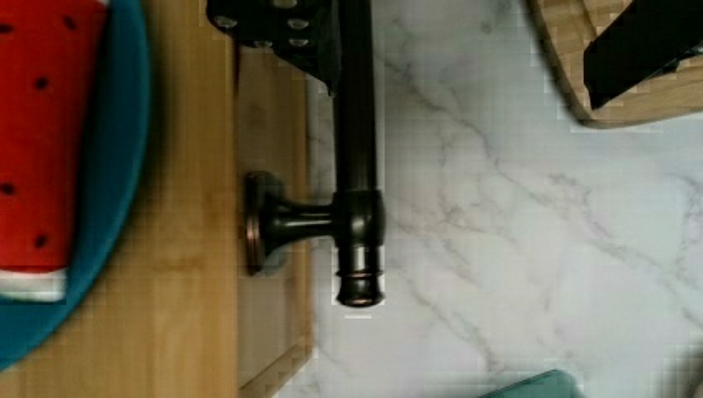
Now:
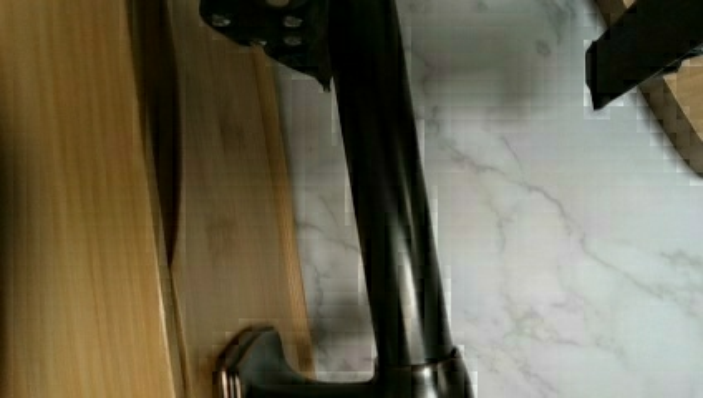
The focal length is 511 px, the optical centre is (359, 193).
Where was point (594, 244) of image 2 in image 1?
[504, 166]
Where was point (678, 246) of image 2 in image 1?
[561, 172]
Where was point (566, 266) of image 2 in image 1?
[483, 179]
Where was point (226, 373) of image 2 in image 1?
[254, 178]
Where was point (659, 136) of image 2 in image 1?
[556, 97]
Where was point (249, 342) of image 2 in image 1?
[268, 175]
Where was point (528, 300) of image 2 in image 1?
[455, 200]
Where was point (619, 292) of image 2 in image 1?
[517, 199]
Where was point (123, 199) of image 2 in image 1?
[216, 68]
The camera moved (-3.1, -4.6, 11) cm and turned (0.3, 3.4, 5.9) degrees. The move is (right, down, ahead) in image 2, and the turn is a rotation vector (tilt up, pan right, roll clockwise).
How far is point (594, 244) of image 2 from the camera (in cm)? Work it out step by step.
In image 1: (504, 166)
Lens distortion: small
Without the rotation = (504, 166) rotated by (-0.3, -3.4, -5.9) degrees = (468, 156)
Shift in x = 468 - 594 = -126 px
Pixels from centre = 468 - 359 = 109 px
Depth = (focal length × move right - pixels from centre × move ahead) / shift = (511 × (-3.1) - 109 × 11) / (-126) = (-1584.1 - 1199) / (-126) = -2783.1 / (-126) = 22.1 cm
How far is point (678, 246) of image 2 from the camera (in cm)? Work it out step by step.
In image 1: (561, 172)
Lens distortion: small
Without the rotation = (561, 172) rotated by (-0.3, -3.4, -5.9) degrees = (524, 156)
Shift in x = 524 - 678 = -154 px
Pixels from centre = 524 - 359 = 165 px
Depth = (focal length × move right - pixels from centre × move ahead) / shift = (511 × (-3.1) - 165 × 11) / (-154) = (-1584.1 - 1815) / (-154) = -3399.1 / (-154) = 22.1 cm
